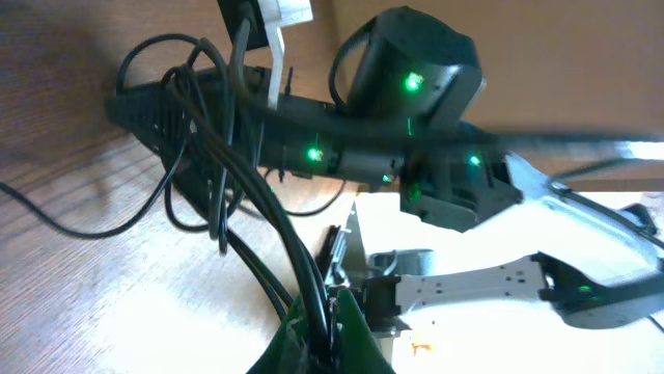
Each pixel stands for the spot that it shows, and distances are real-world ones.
From the spot at (114,72) to the spot at (538,221) it is 34.6 centimetres.
Of the spot at (396,276) and the spot at (114,72), the lower depth value goes to the spot at (114,72).
By my estimate, the spot at (538,221) is 27.7 centimetres from the camera.
The range from the camera to the spot at (19,244) is 17.9 centimetres.
Between the spot at (482,168) and the spot at (528,70), the object deeper in the scene is the spot at (528,70).
The spot at (244,18) and the spot at (482,168) sit about 19.2 centimetres from each other.
